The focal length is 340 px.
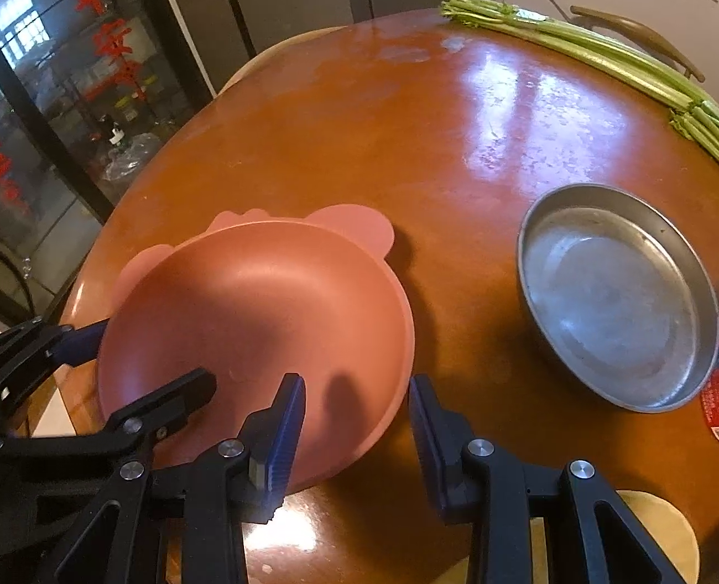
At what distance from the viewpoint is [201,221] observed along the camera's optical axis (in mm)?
219

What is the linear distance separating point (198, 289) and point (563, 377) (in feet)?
0.617

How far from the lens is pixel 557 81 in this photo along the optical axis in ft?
0.879

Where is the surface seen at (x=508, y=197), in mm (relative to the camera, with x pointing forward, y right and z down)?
(193, 93, -59)

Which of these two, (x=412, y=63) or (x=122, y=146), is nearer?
(x=412, y=63)

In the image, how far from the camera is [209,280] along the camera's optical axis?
175 mm

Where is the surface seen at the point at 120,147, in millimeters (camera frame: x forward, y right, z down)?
(1034, -962, -584)

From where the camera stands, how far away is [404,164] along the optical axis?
21.8cm

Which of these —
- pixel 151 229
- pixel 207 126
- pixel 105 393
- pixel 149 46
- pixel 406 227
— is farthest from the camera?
pixel 149 46

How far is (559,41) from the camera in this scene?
0.966 ft

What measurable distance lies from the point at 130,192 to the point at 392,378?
0.294 meters

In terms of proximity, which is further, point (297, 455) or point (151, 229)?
point (151, 229)

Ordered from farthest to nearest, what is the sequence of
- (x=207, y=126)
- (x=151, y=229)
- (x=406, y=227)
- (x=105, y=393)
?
(x=207, y=126), (x=151, y=229), (x=406, y=227), (x=105, y=393)

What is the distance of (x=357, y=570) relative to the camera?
4.28 inches

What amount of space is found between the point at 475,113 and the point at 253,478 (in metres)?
0.285

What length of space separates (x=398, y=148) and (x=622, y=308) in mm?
180

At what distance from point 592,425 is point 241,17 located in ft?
4.194

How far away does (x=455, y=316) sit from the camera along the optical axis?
16.0 cm

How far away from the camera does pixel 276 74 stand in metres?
0.332

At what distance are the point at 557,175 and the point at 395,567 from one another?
249 millimetres

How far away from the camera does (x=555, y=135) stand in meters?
0.221

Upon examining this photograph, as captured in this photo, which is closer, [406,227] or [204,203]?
[406,227]

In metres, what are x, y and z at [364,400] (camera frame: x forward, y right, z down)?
(0.132, 0.002, 0.044)
